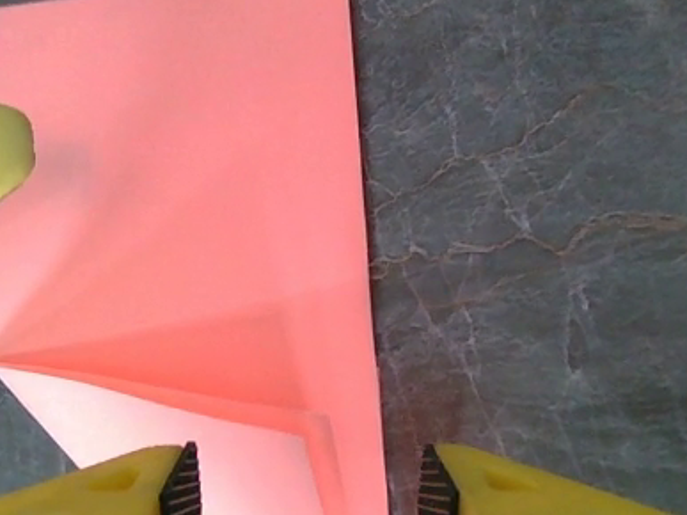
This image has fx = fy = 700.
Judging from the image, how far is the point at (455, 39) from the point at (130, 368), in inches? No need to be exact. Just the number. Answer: 4
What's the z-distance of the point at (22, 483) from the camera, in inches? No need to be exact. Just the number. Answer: 10
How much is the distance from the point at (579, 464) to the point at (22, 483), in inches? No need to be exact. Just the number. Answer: 8
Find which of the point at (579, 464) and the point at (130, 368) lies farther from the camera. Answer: point at (130, 368)
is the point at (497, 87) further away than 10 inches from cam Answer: no
